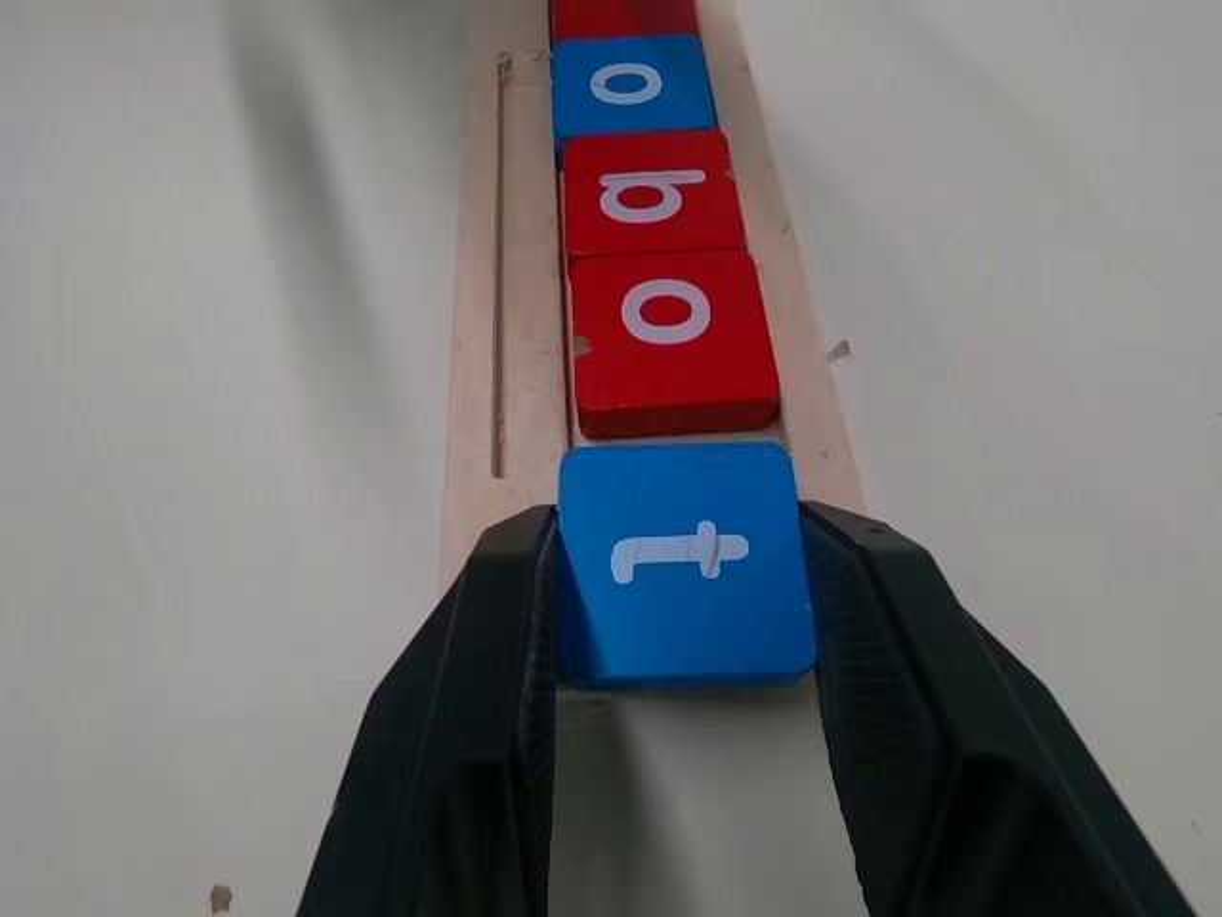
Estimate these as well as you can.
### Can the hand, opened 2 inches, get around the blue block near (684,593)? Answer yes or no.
Yes

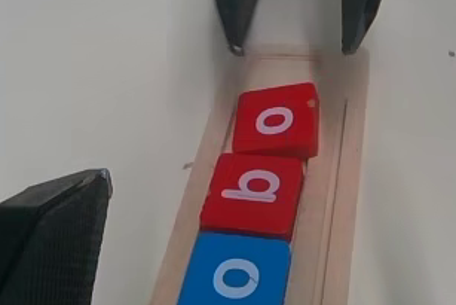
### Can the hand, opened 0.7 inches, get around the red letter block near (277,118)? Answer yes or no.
No

